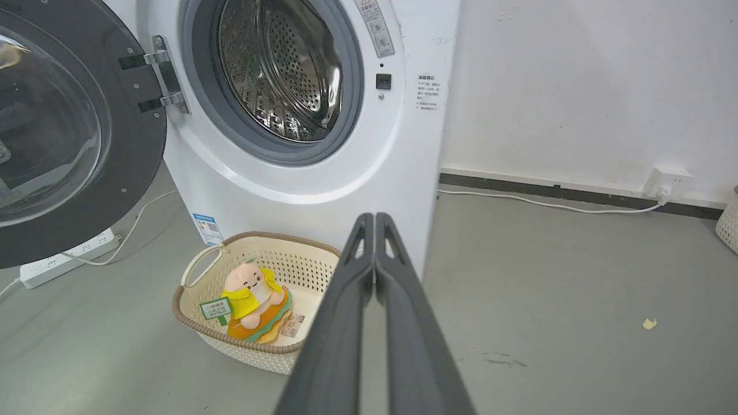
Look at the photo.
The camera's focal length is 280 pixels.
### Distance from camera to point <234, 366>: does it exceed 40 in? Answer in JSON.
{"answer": false}

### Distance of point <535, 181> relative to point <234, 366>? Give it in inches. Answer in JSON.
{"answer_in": 39.6}

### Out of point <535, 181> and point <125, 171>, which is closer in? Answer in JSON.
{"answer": "point <125, 171>"}

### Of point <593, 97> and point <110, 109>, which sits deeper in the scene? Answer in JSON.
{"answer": "point <593, 97>"}

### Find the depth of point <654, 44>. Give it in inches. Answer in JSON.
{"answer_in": 26.4}

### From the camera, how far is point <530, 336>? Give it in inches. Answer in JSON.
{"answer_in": 23.4}

